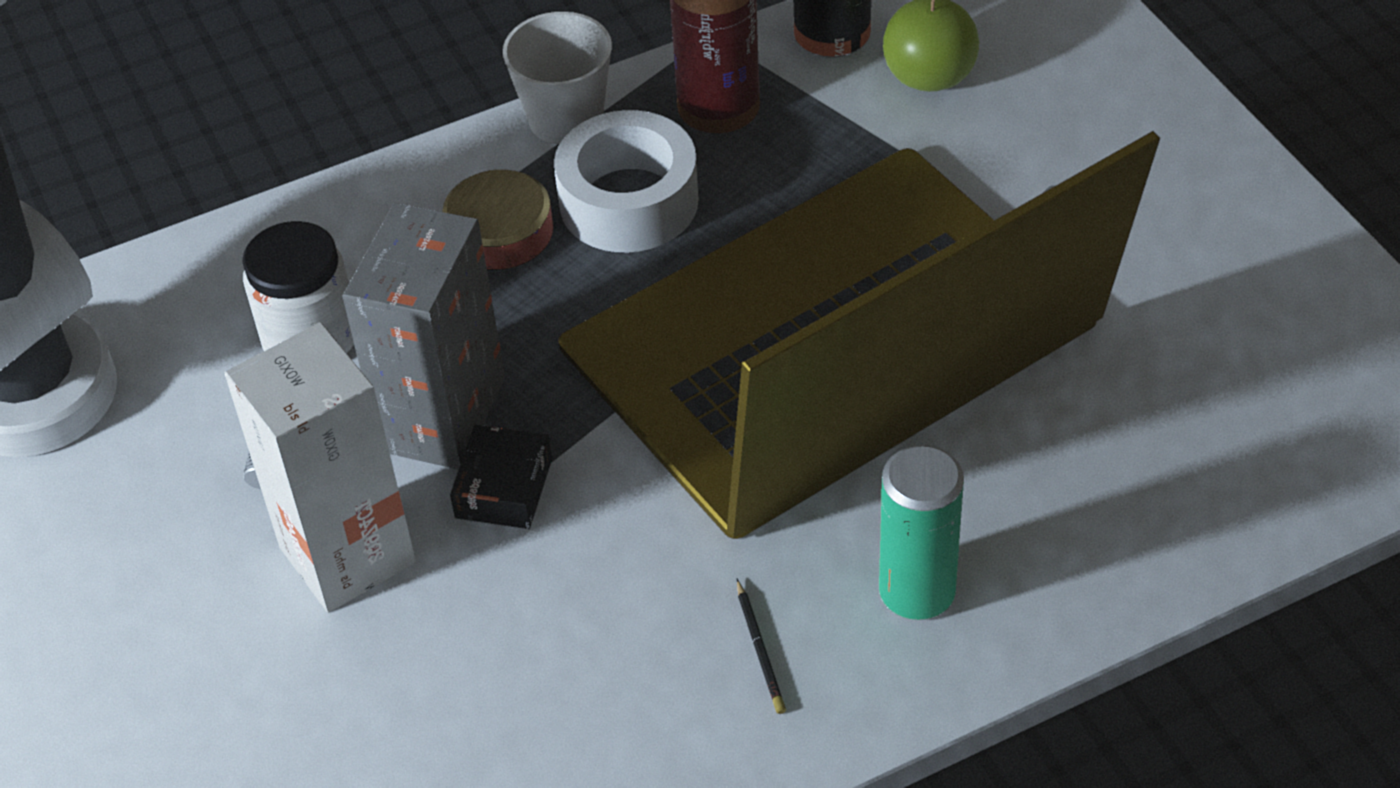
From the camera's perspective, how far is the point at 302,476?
147.3 cm

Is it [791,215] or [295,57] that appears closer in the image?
[791,215]

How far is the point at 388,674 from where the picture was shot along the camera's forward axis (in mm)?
1549

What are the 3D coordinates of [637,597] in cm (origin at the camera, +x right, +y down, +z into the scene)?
(-4.4, 14.2, 158.1)

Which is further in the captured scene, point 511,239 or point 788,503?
point 511,239

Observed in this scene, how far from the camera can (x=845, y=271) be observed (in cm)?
175.4

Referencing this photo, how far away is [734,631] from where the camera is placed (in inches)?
61.40

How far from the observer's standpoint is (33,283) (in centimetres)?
160.6

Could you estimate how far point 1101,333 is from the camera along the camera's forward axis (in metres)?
1.72

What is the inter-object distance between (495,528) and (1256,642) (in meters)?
1.01

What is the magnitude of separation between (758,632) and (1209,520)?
0.33 meters

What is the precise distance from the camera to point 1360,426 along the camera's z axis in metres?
1.65

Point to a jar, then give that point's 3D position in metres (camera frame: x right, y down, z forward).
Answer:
[296,283], at (-0.295, -0.081, 1.657)

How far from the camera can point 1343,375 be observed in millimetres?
1681

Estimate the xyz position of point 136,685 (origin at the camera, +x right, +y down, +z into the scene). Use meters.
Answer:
(-0.386, 0.200, 1.553)

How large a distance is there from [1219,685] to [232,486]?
109.6 centimetres

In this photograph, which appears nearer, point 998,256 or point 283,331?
point 998,256

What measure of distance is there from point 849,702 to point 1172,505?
284 millimetres
